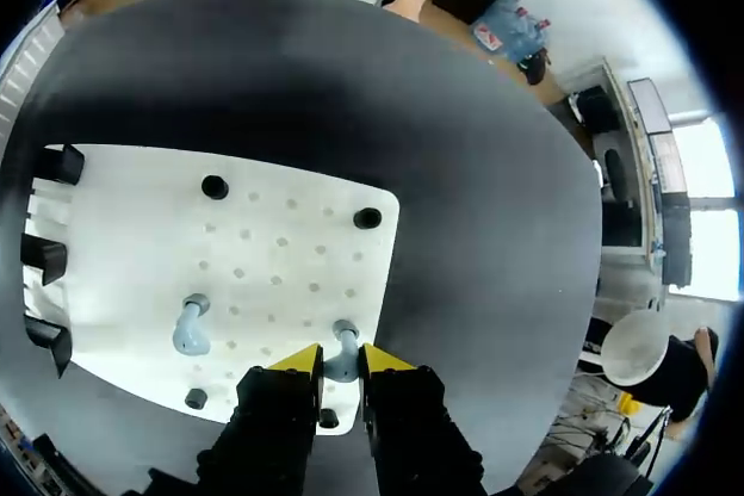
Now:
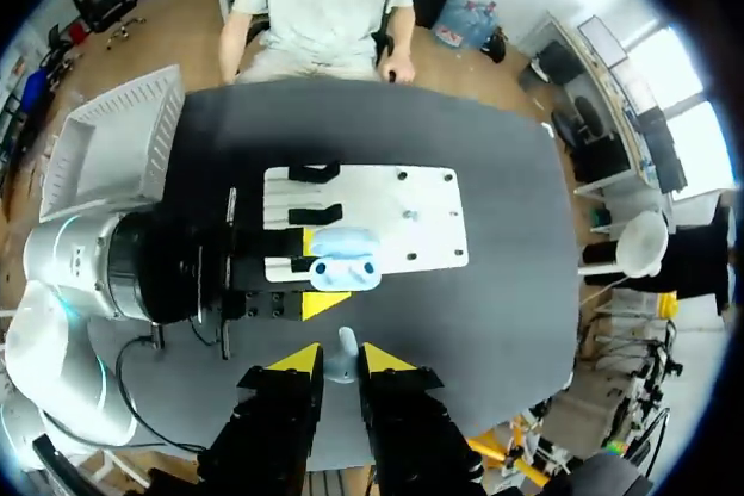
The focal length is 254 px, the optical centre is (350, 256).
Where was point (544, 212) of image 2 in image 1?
[558, 320]
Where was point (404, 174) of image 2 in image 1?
[217, 185]
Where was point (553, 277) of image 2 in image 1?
[525, 421]
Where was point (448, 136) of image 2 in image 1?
[419, 111]
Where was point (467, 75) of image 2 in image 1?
hidden
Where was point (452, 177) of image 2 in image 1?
[381, 217]
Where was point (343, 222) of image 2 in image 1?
[86, 278]
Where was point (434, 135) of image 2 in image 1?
[380, 97]
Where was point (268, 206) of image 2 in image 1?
[30, 216]
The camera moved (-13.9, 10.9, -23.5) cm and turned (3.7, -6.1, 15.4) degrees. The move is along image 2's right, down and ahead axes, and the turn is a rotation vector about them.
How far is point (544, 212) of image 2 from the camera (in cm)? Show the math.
Same point in image 1: (558, 320)
Lens distortion: too large to triangulate
Estimated depth ≈ 41.5 cm
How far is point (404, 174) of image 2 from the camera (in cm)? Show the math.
Same point in image 1: (217, 185)
Lens distortion: too large to triangulate
Estimated depth ≈ 35.0 cm
